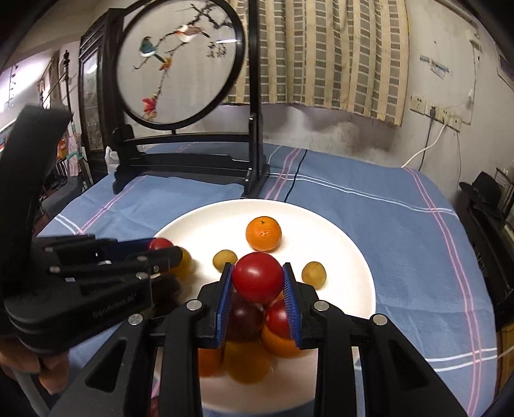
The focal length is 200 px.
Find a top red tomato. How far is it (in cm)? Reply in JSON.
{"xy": [257, 275], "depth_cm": 10.7}
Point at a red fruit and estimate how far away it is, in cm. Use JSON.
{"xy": [277, 323], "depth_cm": 11.5}
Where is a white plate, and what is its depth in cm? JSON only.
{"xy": [209, 229], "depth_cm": 26.3}
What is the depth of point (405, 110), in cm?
63.7
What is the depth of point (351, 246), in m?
0.209
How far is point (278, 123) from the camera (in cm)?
92.2
